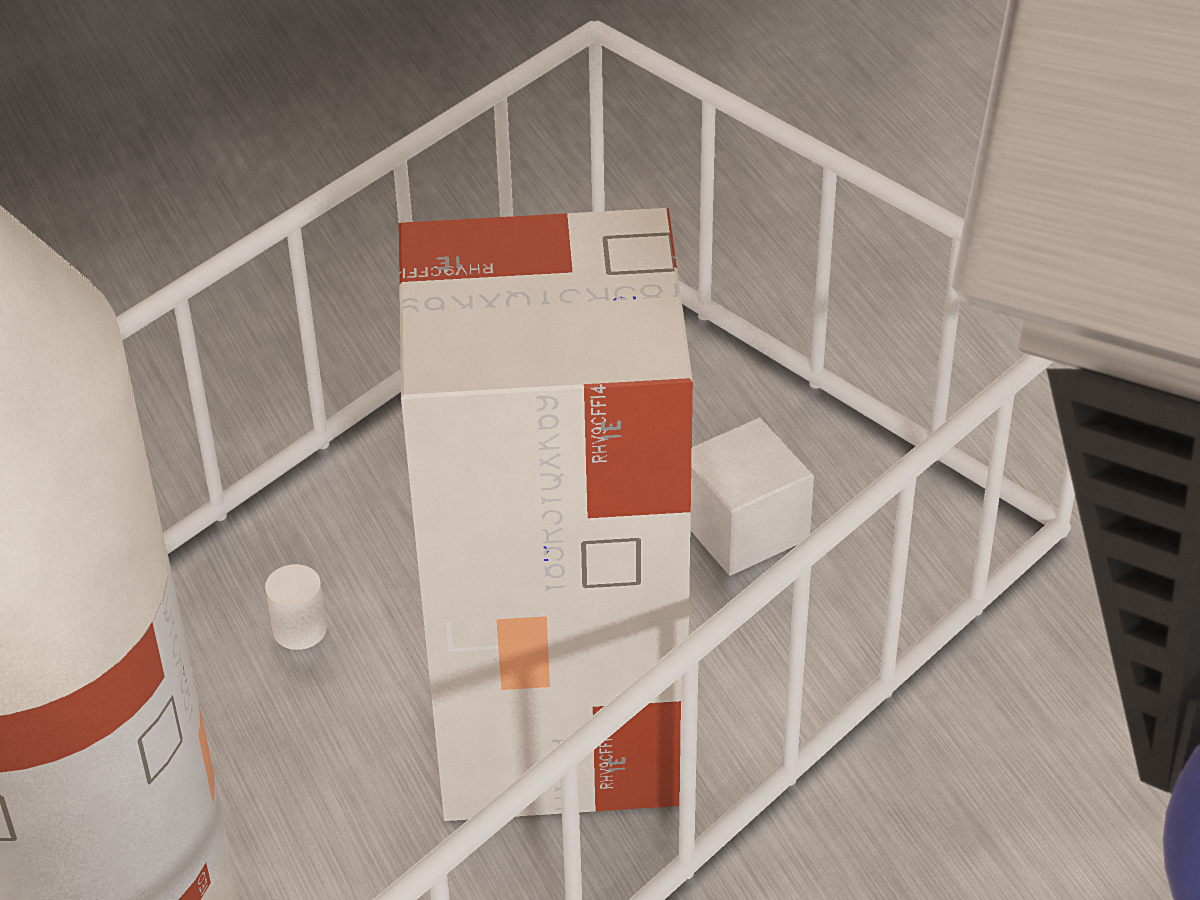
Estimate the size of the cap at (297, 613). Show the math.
Real size ≈ 2.8 cm
Endpoints: (289, 565), (303, 648)
Apparent size = √((303 - 289)² + (648 - 565)²) = 84 px
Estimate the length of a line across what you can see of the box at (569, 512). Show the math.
Real size ≈ 7.6 cm
Endpoints: (414, 522), (690, 506)
Apparent size = √((690 - 414)² + (522 - 506)²) = 276 px
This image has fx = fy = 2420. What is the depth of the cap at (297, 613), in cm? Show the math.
Distance from the camera = focal length · real size / apparent size = 2420 · 2.8 / 84 = 80.7 cm
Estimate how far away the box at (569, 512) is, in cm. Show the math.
Distance from the camera = focal length · real size / apparent size = 2420 · 7.6 / 276 = 66.6 cm
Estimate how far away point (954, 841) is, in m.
0.75
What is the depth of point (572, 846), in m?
0.67
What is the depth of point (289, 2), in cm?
107.4
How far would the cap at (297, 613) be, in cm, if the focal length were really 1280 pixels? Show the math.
Distance from the camera = focal length · real size / apparent size = 1280 · 2.8 / 84 = 42.7 cm
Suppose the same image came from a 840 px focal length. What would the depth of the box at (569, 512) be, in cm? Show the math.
Distance from the camera = focal length · real size / apparent size = 840 · 7.6 / 276 = 23.1 cm
